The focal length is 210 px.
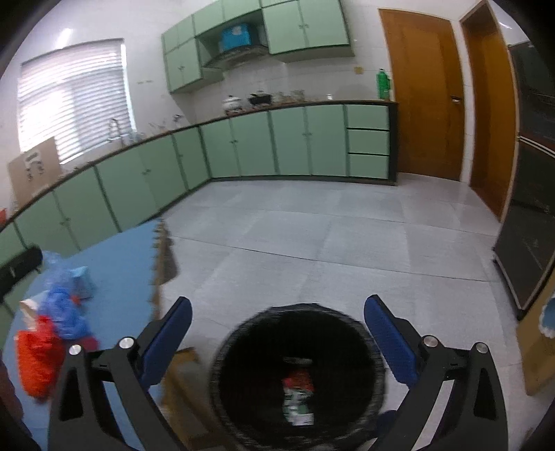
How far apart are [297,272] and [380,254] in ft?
1.476

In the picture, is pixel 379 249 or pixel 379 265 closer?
pixel 379 265

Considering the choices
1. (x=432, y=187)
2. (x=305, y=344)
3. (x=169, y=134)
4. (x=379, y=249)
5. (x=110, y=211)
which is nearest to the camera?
(x=305, y=344)

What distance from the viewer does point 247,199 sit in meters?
1.904

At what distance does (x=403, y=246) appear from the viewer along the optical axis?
3.438ft

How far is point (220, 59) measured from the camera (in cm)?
173.2

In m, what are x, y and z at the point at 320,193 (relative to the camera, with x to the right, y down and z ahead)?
(0.360, -0.367, 1.789)

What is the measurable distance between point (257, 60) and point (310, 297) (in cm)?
272.4

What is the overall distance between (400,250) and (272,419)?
3.302ft

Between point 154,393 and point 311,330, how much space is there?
0.397m

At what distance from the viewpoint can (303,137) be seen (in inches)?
73.56

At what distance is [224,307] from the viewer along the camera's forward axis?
882 mm

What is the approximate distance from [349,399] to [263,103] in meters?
2.498

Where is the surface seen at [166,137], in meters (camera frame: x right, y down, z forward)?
(-1.172, -1.026, 1.837)

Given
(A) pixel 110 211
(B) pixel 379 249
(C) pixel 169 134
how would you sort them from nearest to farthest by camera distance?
(B) pixel 379 249, (A) pixel 110 211, (C) pixel 169 134

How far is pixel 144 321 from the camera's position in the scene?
0.209m

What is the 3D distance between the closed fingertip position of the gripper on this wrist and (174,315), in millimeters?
66

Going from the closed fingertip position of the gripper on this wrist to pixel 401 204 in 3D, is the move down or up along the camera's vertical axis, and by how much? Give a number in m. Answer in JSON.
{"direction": "up", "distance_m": 0.286}

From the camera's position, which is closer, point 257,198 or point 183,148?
point 257,198

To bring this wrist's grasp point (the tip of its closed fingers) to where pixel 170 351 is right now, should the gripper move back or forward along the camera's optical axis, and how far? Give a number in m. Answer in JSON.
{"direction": "back", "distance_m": 0.054}

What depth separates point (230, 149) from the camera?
2.244 meters

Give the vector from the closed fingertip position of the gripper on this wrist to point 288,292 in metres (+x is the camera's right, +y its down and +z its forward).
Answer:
(0.043, 0.213, 0.783)

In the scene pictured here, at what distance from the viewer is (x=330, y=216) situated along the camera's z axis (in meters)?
1.424

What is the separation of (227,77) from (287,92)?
1079mm

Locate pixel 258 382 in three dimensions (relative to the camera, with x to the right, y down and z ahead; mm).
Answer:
(-51, 371, 449)

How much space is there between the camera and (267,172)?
224.6 centimetres

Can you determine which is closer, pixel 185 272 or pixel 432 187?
pixel 185 272
